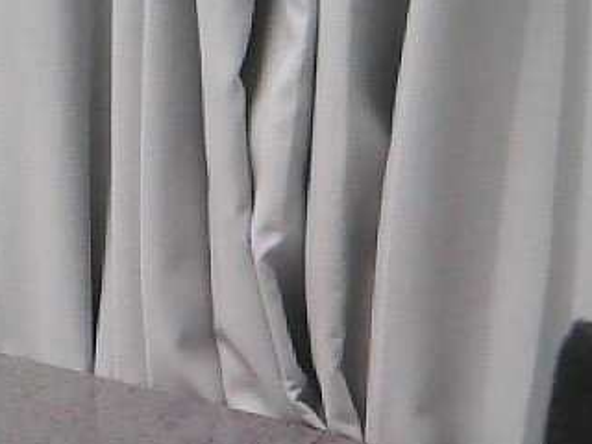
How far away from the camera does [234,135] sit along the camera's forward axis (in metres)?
0.631

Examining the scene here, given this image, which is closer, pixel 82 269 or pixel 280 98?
pixel 280 98

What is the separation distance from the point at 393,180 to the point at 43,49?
11.73 inches

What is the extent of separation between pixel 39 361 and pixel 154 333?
0.122 metres

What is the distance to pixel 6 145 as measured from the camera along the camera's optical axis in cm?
72.5

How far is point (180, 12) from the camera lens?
645mm

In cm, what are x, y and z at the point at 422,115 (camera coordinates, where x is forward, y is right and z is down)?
(59.2, 8.3, -7.0)

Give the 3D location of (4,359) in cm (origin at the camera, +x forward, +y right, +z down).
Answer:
(75.9, -24.2, 11.3)

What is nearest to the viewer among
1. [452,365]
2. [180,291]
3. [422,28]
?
[422,28]

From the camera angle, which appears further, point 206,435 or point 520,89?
point 206,435

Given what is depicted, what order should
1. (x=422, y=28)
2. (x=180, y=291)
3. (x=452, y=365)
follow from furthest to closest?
(x=180, y=291) > (x=452, y=365) > (x=422, y=28)

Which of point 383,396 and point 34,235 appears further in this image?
point 34,235

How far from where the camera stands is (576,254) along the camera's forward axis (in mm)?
611

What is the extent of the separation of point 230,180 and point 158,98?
8.2 cm

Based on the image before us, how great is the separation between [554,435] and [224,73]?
52.4cm

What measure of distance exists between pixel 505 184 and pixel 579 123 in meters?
0.062

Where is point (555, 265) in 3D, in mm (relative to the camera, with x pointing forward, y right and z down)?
(617, 173, 28)

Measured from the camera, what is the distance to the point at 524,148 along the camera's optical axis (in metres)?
0.610

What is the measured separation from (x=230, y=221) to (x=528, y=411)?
0.241 m

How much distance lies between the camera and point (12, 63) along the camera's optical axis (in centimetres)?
70.5

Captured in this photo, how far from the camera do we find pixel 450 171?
60.7 centimetres

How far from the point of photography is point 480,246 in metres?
0.627

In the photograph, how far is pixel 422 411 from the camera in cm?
64.6
